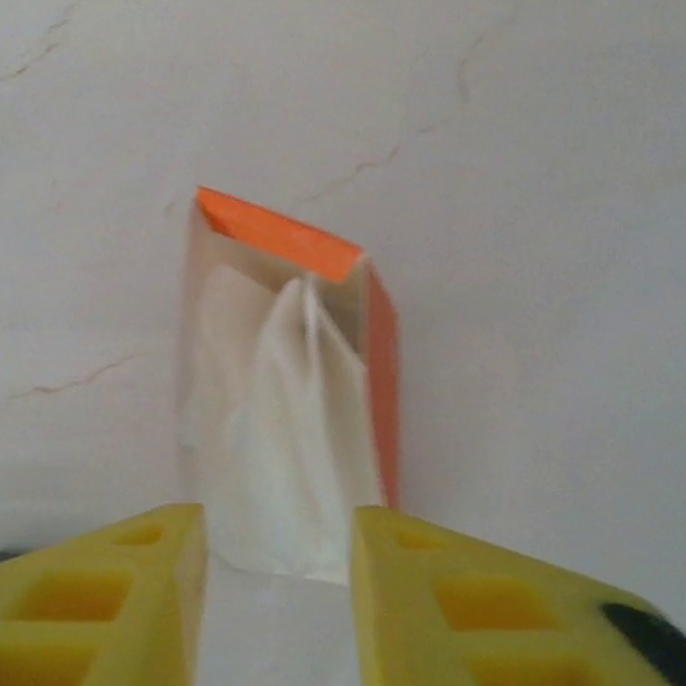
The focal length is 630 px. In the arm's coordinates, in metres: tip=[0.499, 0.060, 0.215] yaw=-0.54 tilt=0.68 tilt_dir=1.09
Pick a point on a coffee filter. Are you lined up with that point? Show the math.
Coffee filter: at (281, 405)
Spot straight below the gripper: (298, 473)
Offset right in the image ~ -0.003 m
Offset up in the image ~ 0.024 m
Image right, in the arm's axes = (cos(yaw), sin(yaw)) = (cos(-0.54), sin(-0.54)) = (0.858, -0.514)
Image up, in the arm's axes = (-sin(yaw), cos(yaw)) = (0.514, 0.858)
Move = offset right * image right + offset up * image up = -0.003 * (0.858, -0.514) + 0.024 * (0.514, 0.858) = (0.010, 0.022) m
Target = tip + move = (0.499, 0.060) + (0.010, 0.022) = (0.509, 0.082) m
Distance to move = sqrt(0.010**2 + 0.022**2) = 0.024 m
Lined up (within 0.02 m)? 0.024 >= 0.02, so no
